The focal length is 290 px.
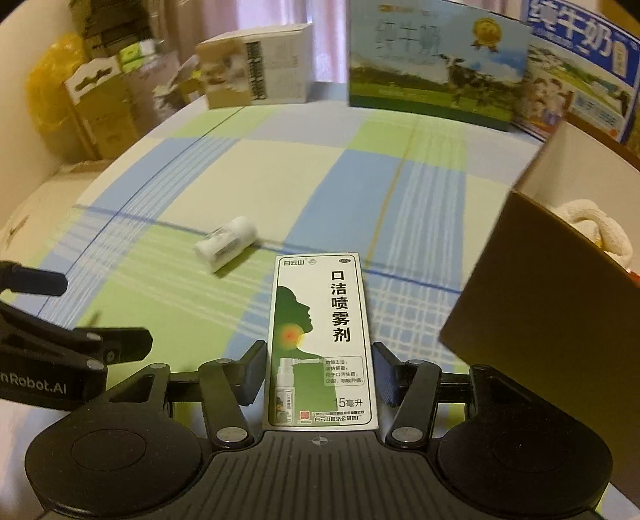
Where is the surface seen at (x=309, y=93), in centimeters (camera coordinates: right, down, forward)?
(-1.6, -32.2, 45.4)

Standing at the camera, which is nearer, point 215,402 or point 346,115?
point 215,402

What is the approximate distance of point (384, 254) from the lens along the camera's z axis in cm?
23.3

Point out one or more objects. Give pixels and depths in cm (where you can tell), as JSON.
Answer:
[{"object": "cream knotted cloth", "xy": [591, 228]}, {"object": "green spray box", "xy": [320, 332], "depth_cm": 14.1}]

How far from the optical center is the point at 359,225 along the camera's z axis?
25.4cm

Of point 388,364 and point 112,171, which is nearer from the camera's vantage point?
point 388,364

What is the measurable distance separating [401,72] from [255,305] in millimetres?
395

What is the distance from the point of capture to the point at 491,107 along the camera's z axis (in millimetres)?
360

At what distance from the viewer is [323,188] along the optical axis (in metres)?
0.288

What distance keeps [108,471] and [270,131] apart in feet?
1.364

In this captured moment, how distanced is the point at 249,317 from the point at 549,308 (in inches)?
7.09

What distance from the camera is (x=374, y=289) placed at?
213 millimetres

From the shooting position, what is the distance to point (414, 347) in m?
0.183

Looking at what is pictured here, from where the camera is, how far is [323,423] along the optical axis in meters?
0.115

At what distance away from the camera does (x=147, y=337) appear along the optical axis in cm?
14.0

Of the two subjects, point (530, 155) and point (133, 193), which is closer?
point (133, 193)

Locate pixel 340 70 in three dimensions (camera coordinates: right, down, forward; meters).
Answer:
(0.100, -0.976, 1.169)

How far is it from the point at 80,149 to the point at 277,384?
1541mm
